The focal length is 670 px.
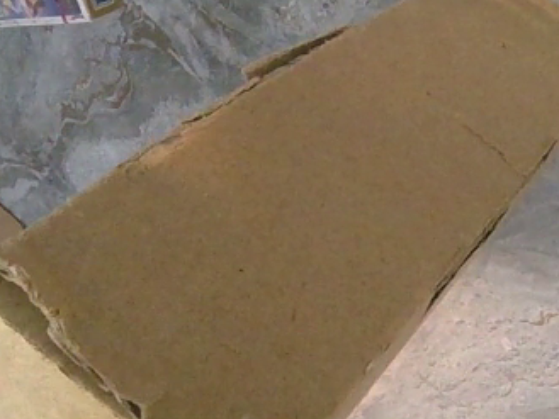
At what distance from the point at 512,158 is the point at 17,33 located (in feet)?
1.020

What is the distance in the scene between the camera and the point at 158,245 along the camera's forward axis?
0.103 meters

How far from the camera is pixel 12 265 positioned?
0.312ft

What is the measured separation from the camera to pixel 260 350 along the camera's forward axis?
0.096 meters

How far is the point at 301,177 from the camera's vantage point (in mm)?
118

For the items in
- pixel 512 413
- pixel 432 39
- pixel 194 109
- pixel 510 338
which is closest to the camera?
pixel 432 39

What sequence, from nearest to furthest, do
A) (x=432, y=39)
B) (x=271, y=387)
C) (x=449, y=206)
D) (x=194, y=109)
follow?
(x=271, y=387)
(x=449, y=206)
(x=432, y=39)
(x=194, y=109)

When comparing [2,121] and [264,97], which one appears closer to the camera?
[264,97]

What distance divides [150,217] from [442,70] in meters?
0.078

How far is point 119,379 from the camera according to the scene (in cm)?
8.9

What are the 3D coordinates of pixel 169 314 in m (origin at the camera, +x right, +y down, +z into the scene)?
(-0.016, 0.015, 0.096)

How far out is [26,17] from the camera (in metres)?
0.319

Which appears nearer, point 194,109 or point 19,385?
point 19,385

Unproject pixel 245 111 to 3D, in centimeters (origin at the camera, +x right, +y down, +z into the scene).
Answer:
(-0.6, -1.8, 12.5)

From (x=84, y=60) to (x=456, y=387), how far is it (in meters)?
0.241

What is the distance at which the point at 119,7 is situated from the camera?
0.303 metres

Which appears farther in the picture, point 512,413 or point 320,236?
point 512,413

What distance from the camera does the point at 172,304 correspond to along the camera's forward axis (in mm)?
98

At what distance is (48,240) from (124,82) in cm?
24.4

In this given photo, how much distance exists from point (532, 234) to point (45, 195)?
34.1 cm

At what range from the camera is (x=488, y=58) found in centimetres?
15.6

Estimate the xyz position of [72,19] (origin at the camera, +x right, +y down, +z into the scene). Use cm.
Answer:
(-9.0, -8.3, 29.7)
